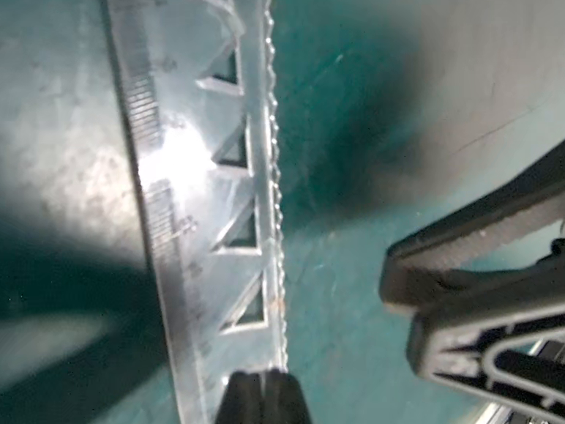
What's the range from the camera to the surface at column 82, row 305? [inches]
Estimated at 3.4 inches.
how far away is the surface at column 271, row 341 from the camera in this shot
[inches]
The camera is 5.1 inches from the surface at column 271, row 341.
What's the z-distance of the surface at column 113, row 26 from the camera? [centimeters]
Close to 7.0 centimeters.
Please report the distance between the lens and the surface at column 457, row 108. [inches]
Around 6.2 inches.
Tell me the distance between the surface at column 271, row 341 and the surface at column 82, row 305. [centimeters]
It comes to 5.5 centimeters.
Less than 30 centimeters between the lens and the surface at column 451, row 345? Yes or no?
Yes.
